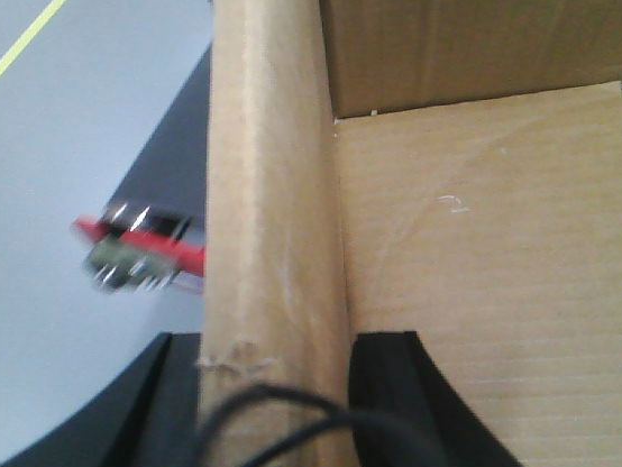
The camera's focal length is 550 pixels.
> Who's closer to the camera, pixel (199, 454) or pixel (435, 275)?
Pixel (199, 454)
> What's the z-distance of pixel (405, 239) from the camera, in inches?
About 11.8 inches
> Give the depth of pixel (325, 303) relative to the camera. Report lengths in inches.
About 5.7 inches
> In the actual world, pixel (46, 360) is how far from pixel (325, 303), in inches?
About 44.7 inches
> Pixel (46, 360) is how far from the camera, in inches?
About 44.0 inches
